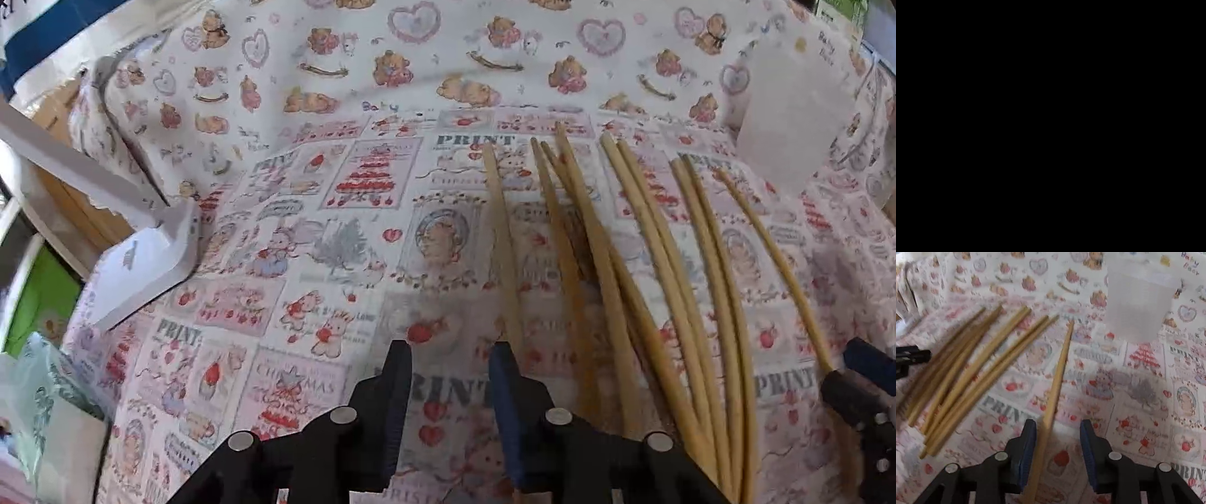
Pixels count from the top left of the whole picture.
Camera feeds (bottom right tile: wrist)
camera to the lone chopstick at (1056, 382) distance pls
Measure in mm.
around 159mm
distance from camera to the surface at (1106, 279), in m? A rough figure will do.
around 0.22m
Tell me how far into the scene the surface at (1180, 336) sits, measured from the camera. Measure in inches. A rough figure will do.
around 8in
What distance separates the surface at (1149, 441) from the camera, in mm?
around 116mm
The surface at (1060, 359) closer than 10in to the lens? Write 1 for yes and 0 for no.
1
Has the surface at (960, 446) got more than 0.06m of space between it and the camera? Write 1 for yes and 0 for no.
1
